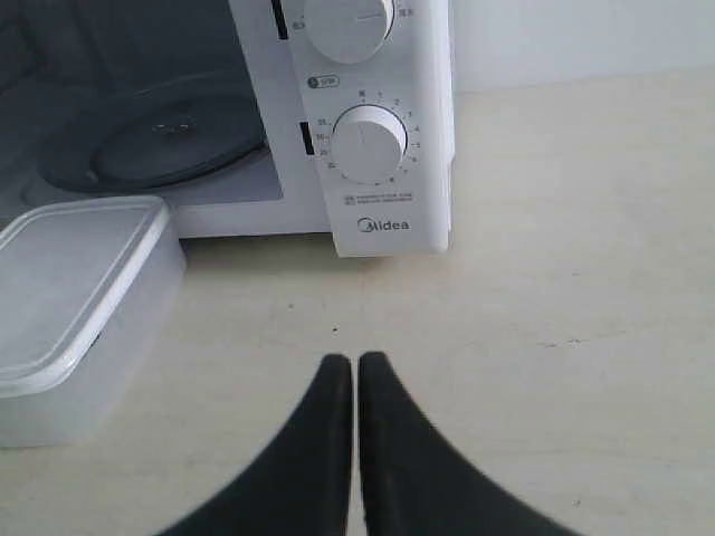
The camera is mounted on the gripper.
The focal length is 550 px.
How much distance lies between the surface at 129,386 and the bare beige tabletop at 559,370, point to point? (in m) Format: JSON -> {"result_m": 0.270}
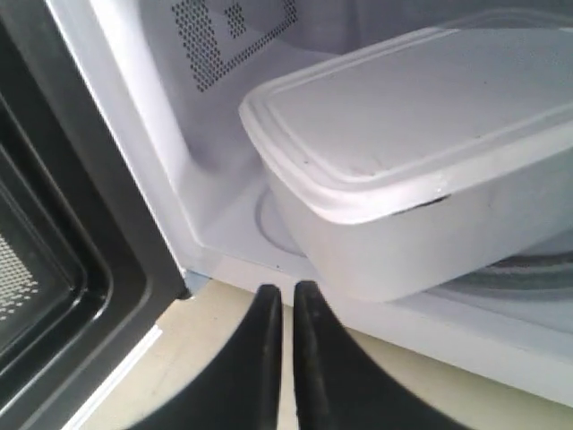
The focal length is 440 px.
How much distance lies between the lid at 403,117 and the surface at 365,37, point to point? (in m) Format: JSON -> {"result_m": 0.240}
